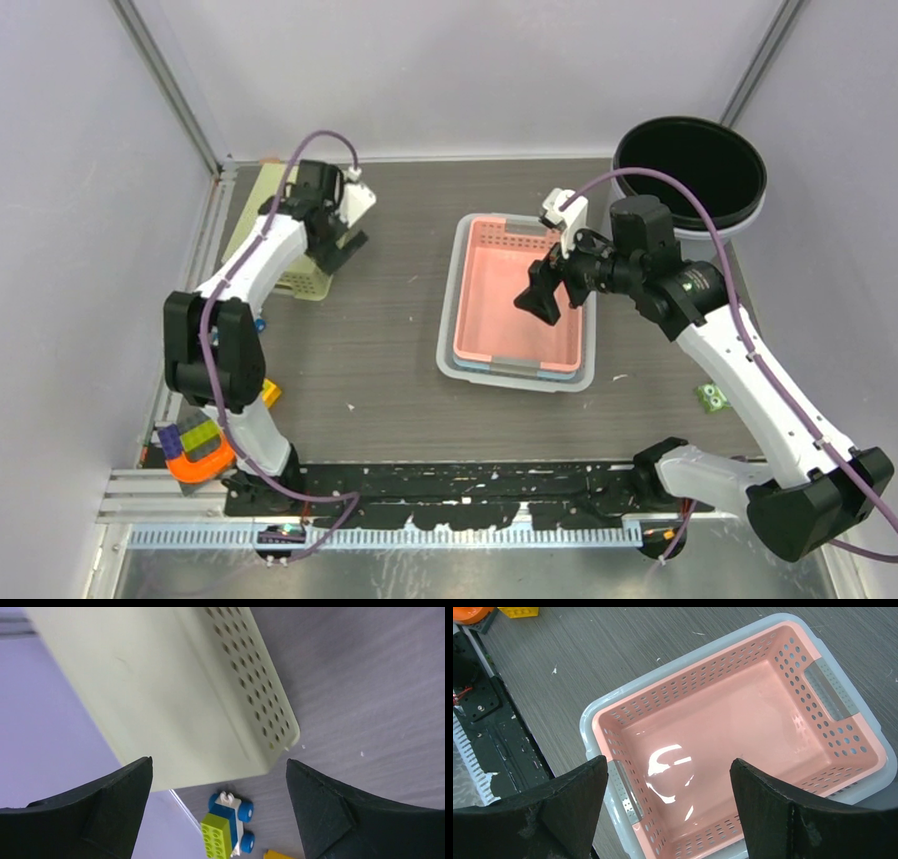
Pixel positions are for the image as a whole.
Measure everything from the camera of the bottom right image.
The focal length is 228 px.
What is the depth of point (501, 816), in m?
0.058
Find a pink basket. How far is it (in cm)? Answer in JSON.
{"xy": [726, 728], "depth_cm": 36.8}
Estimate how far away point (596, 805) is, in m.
0.128
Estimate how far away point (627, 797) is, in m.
0.271
